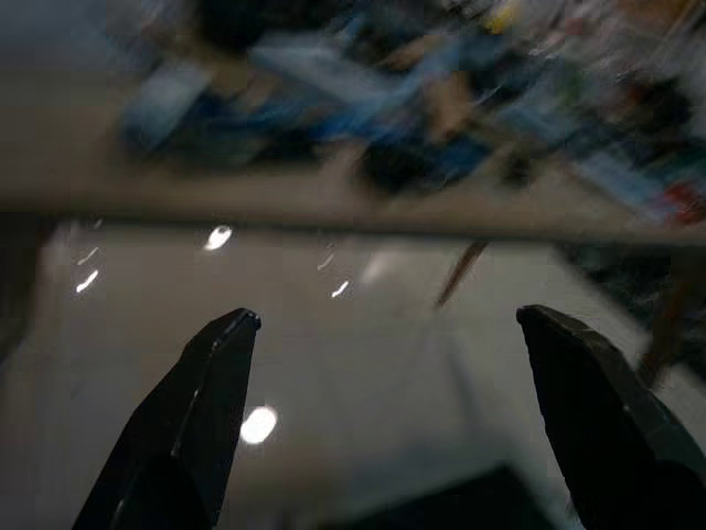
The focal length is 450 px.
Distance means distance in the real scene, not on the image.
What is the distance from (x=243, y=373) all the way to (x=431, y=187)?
8.76 inches

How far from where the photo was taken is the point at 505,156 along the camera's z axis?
1.160ft

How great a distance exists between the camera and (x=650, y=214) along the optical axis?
1.337 feet

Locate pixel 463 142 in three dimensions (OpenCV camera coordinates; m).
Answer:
(0.076, -0.087, 0.328)

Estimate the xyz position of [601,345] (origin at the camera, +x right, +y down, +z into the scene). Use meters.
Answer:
(0.046, 0.016, 0.085)

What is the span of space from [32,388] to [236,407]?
0.995 metres

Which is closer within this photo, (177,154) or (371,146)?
(177,154)

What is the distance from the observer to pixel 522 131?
50.0cm

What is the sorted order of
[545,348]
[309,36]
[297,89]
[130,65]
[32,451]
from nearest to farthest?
[545,348] < [130,65] < [297,89] < [309,36] < [32,451]

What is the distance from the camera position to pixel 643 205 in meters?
0.411

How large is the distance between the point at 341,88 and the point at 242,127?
138 millimetres

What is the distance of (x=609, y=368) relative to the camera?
78mm

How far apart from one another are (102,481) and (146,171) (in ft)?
0.605

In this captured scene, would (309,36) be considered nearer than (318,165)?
No

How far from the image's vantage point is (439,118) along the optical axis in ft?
1.274

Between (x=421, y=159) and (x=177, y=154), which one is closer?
(x=177, y=154)

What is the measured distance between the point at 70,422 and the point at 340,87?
2.721 ft

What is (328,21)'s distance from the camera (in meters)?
0.487

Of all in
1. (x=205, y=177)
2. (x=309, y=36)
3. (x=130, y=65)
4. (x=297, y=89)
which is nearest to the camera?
(x=205, y=177)

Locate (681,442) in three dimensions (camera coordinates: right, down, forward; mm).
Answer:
(47, 26, 66)

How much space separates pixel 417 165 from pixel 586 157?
0.255m

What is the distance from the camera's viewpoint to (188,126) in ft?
0.796

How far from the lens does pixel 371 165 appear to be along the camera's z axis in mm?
293
